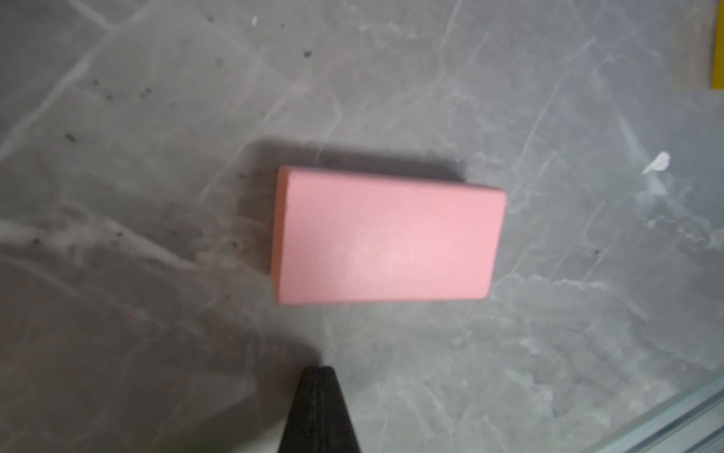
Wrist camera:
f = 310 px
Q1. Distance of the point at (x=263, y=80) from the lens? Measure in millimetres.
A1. 71 mm

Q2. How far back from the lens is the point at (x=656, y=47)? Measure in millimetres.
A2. 118 mm

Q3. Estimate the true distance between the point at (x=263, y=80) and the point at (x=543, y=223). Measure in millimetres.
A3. 104 mm

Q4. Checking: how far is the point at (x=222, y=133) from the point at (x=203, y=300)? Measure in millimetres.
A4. 41 mm

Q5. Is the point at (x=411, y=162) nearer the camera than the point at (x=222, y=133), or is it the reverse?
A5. the point at (x=222, y=133)

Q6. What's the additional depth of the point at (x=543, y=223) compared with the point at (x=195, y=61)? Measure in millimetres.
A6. 56 mm

